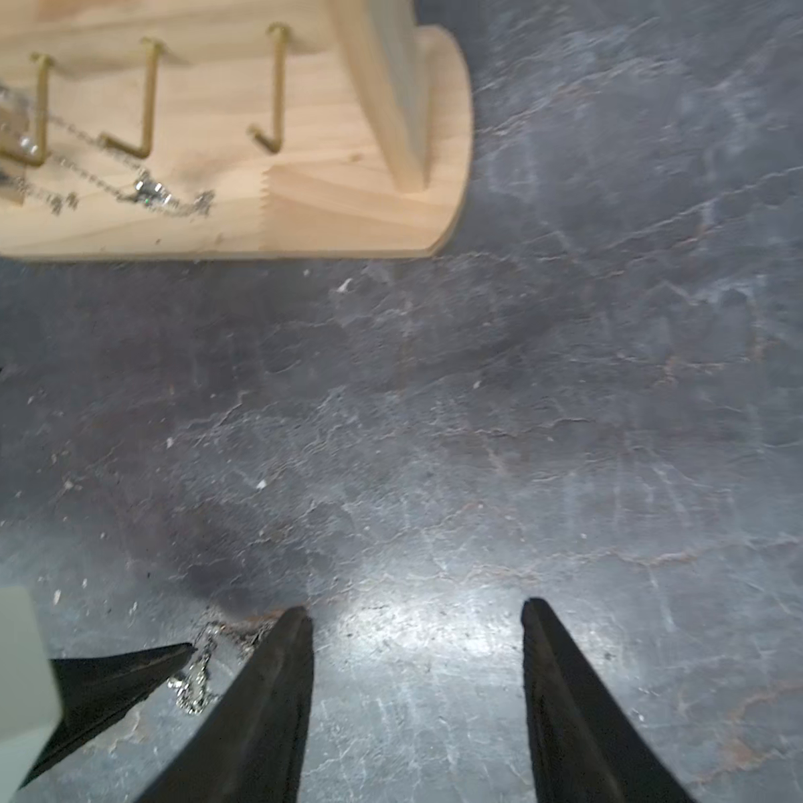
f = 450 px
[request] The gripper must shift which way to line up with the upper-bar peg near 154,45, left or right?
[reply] Left.
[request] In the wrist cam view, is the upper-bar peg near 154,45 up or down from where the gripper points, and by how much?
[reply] Just 0.113 metres up.
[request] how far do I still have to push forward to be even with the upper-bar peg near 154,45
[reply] Around 0.098 metres forward.
